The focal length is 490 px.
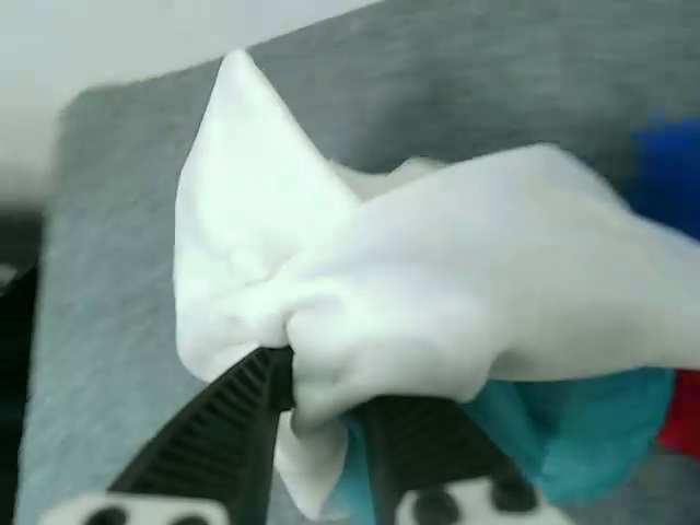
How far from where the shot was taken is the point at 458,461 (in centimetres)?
8.7

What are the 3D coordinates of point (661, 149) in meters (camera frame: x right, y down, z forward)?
(0.170, -0.062, 0.269)

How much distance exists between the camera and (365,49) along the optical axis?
1.180ft

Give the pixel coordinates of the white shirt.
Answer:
[416,295]

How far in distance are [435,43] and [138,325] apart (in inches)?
11.70

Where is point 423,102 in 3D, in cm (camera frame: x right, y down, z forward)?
(5.1, -10.8, 33.1)

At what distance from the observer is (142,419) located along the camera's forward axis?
1.160 ft

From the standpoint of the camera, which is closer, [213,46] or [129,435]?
[129,435]

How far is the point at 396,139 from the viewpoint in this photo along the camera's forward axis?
331 mm

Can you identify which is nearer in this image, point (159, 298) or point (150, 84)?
point (159, 298)

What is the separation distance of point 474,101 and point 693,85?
4.68 inches

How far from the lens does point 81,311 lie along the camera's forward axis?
402 millimetres

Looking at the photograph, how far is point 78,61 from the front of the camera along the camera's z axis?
419 mm

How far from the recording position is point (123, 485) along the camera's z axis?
0.079 metres

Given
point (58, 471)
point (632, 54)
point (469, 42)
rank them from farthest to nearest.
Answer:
point (58, 471)
point (469, 42)
point (632, 54)

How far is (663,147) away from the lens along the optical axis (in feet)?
0.882

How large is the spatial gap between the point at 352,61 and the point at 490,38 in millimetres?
97

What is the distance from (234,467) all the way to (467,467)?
40mm
